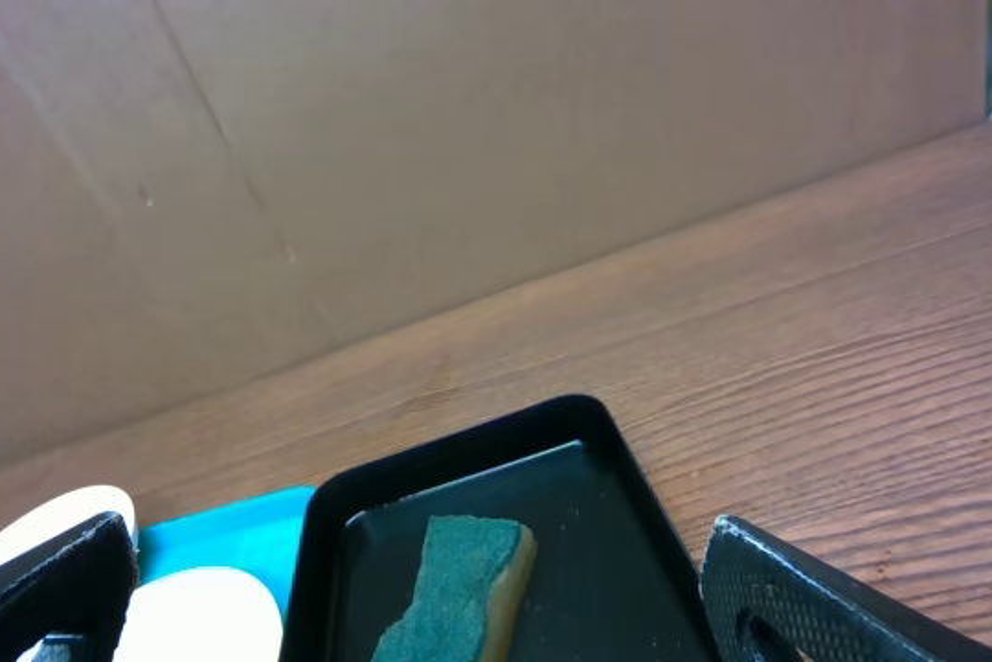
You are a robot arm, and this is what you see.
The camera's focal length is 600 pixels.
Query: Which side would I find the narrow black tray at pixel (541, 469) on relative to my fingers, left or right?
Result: right
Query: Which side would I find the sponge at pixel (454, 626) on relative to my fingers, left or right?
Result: right
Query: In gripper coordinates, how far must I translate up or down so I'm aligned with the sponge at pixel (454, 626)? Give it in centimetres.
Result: 15.9 cm down
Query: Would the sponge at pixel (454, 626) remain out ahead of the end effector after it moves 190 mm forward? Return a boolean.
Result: false
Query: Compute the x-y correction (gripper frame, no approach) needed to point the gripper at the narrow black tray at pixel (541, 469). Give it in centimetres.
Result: 7.4 cm to the right, 15.3 cm down
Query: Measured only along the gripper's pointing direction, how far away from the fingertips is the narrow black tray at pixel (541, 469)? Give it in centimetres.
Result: 21.8 cm
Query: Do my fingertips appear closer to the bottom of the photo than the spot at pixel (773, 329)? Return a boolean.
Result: true
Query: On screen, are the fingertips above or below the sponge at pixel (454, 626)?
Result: above
